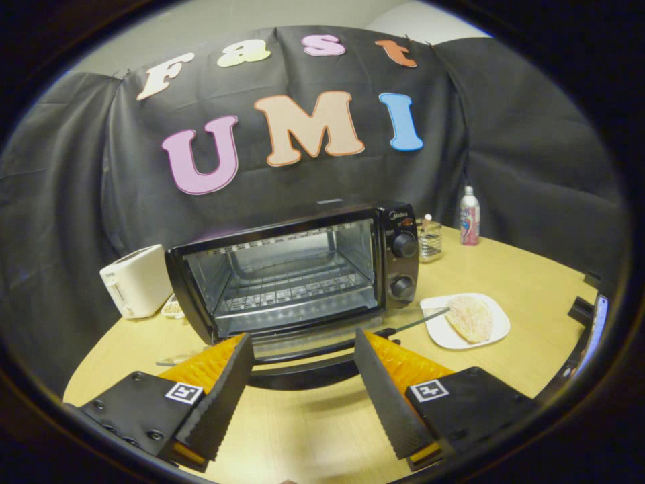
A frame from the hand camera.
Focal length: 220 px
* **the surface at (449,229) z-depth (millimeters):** 757
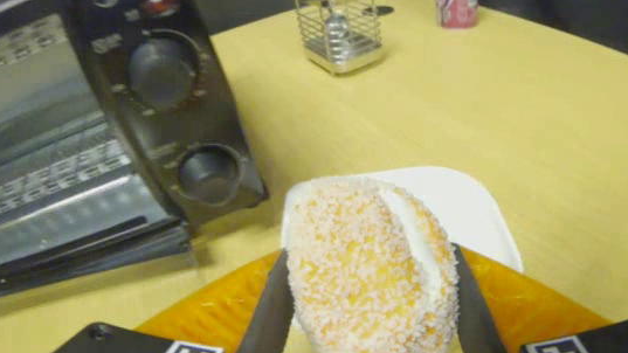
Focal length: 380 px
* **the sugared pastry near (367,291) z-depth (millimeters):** 109
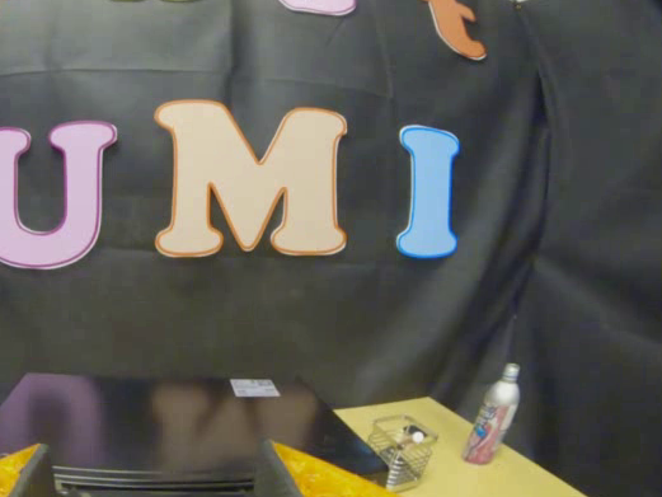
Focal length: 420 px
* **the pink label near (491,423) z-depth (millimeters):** 581
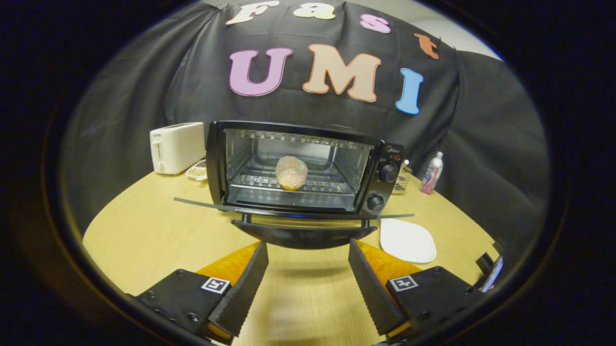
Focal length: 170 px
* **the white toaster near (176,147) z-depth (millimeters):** 379
